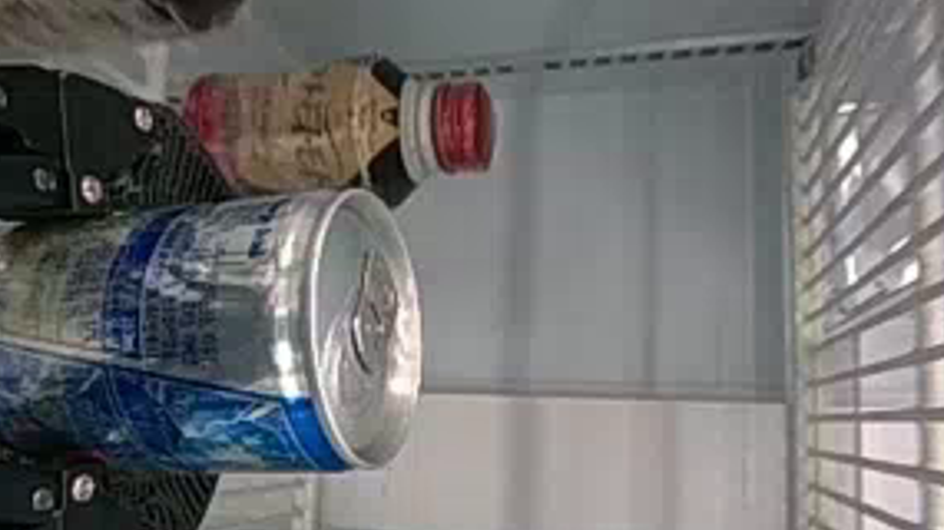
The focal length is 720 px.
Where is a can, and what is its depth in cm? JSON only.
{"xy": [173, 339], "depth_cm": 12.0}
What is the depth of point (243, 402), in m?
0.12
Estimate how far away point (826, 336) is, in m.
0.35
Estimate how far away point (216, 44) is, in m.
0.34
